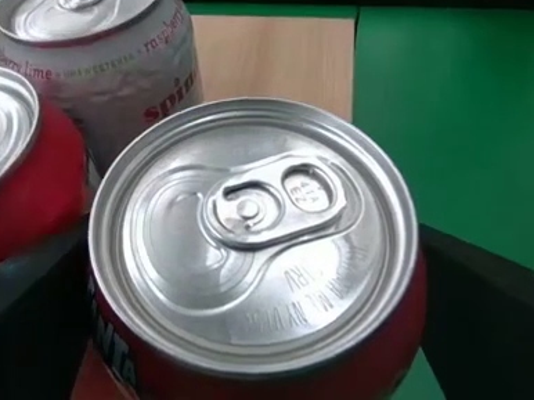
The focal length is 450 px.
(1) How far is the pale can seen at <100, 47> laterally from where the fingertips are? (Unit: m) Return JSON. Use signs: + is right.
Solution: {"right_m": -0.040}
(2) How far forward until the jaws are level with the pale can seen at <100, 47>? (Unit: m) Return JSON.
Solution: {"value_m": 0.029}
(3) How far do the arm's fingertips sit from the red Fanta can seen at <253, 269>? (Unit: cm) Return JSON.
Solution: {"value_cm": 4.2}
